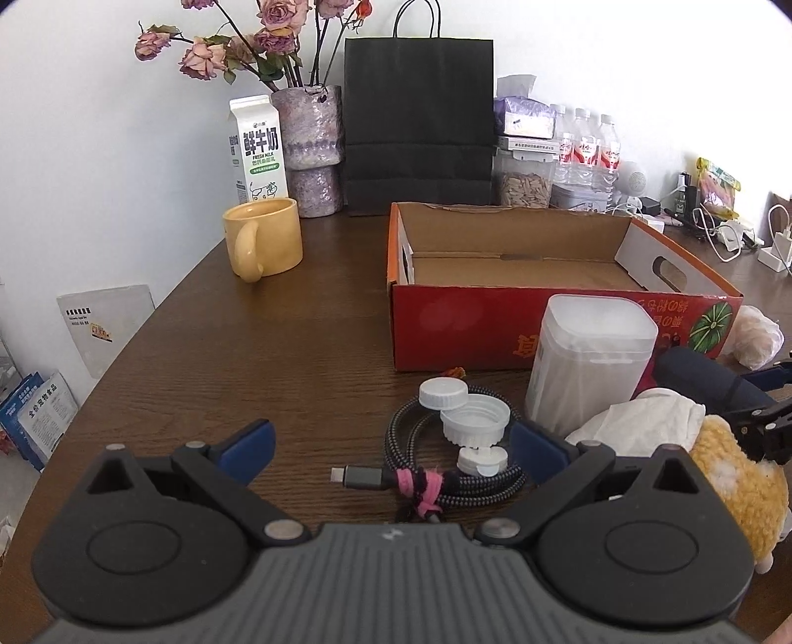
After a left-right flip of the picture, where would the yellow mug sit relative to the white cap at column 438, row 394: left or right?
right
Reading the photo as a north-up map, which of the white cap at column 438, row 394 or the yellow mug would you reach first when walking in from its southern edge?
the white cap
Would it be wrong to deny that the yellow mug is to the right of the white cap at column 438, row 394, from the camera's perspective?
no
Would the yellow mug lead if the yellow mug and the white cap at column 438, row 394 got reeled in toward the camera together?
no
